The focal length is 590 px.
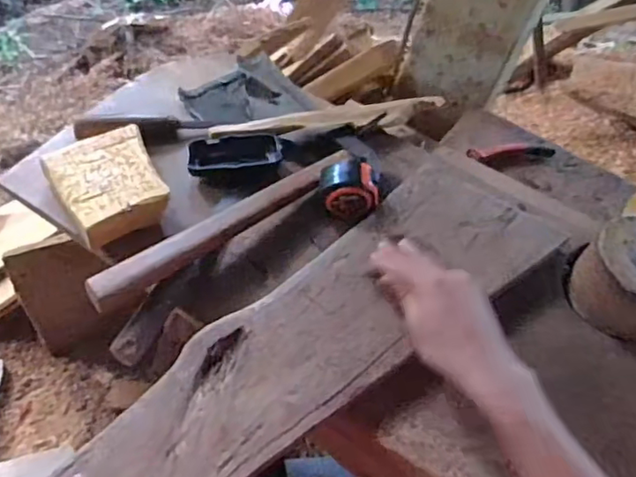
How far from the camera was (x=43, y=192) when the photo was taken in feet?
2.142

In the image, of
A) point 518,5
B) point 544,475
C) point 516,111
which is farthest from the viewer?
point 516,111

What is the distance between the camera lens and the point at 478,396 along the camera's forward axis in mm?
501

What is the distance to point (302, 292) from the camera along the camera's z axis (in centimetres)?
59.3

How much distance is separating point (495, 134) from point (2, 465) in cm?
115.5

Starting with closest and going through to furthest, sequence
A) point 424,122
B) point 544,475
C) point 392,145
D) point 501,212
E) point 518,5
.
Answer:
point 544,475, point 501,212, point 392,145, point 518,5, point 424,122

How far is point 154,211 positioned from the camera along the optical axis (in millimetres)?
631

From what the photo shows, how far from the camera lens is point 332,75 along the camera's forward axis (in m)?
0.884

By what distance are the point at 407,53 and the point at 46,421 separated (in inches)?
42.78

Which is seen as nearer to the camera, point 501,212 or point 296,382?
point 296,382

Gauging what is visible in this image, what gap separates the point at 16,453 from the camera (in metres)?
1.254

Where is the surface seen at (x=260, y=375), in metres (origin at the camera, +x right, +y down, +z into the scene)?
(-0.055, 0.122, 0.543)

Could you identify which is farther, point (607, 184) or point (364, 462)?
point (607, 184)

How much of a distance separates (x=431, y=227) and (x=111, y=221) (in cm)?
34.3

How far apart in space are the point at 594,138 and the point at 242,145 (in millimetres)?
1684

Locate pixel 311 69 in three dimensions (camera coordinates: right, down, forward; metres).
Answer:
(-0.015, -0.291, 0.989)

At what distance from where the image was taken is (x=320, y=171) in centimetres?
67.3

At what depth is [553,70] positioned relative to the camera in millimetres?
2629

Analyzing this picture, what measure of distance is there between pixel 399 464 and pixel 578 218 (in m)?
0.403

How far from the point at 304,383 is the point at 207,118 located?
383 millimetres

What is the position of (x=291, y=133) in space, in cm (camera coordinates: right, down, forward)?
(-3.6, -13.2, 72.2)

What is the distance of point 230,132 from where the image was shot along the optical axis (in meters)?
0.714

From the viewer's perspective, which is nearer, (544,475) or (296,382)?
(544,475)
